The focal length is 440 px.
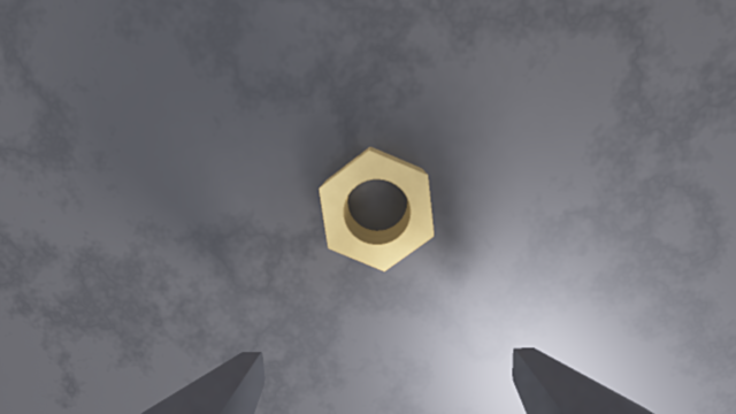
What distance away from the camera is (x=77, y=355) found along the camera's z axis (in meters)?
0.162

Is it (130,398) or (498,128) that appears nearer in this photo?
(498,128)

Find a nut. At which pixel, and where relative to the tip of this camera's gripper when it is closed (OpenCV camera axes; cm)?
[372,240], offset (-0.4, -3.4, 1.2)

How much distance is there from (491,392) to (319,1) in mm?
146

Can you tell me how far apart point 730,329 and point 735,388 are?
0.076ft

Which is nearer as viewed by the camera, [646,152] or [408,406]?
[646,152]

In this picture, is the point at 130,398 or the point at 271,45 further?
the point at 130,398

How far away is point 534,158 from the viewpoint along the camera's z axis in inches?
5.61

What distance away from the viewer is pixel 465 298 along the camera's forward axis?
153mm

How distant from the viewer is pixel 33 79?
0.142 meters

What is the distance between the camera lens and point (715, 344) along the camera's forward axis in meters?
0.154

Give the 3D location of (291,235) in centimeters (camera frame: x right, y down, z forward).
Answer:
(-2.6, 1.0, 15.0)

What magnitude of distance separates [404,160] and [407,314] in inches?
2.14

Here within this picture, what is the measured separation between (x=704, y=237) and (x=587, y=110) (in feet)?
0.195

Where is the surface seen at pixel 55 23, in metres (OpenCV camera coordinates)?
(-0.099, -0.058, 0.139)

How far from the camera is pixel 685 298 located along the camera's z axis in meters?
0.151

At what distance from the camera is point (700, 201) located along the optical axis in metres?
0.144

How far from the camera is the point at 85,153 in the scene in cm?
14.7
